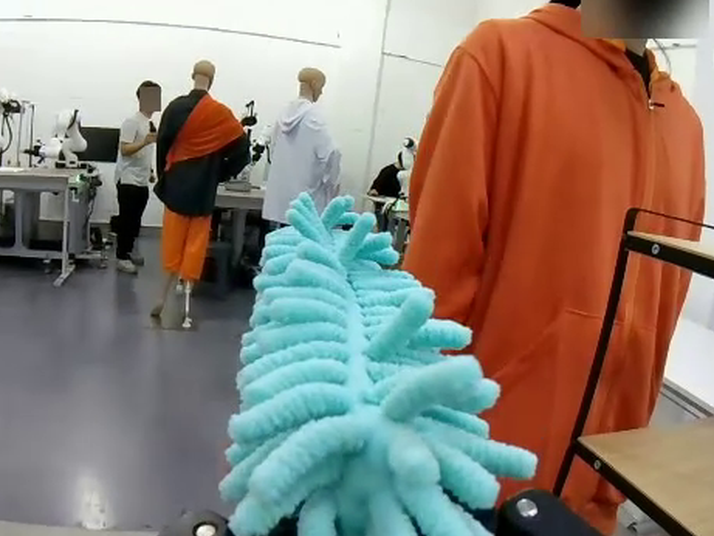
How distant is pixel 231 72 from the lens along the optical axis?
610.6cm

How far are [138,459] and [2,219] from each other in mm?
3955

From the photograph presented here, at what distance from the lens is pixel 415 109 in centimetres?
667.1

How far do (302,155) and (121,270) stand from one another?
268.8 centimetres

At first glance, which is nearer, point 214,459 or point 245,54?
point 214,459

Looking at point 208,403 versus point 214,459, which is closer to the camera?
point 214,459

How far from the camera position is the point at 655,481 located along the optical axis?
0.37 meters

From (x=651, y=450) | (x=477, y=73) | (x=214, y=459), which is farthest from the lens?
(x=214, y=459)

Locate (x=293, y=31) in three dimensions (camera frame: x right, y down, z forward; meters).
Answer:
(-0.715, -2.770, 6.123)

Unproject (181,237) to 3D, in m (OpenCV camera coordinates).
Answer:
(-1.168, -0.209, 3.609)

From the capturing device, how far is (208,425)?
2616mm

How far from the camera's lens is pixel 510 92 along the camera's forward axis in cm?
59.4

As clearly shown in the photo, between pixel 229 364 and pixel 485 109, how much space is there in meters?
3.01

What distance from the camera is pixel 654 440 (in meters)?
0.44

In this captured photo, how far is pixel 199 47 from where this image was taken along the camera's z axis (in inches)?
233.84

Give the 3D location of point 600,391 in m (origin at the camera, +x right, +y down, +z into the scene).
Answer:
(0.314, 0.155, 0.662)

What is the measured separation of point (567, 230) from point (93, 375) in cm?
296.6

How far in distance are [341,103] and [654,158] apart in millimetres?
6167

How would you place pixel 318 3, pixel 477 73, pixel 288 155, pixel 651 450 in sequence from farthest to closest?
pixel 318 3, pixel 288 155, pixel 477 73, pixel 651 450

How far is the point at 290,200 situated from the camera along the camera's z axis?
3.30 metres

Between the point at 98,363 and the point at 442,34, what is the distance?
218.08 inches

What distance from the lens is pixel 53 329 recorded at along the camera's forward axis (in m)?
3.46
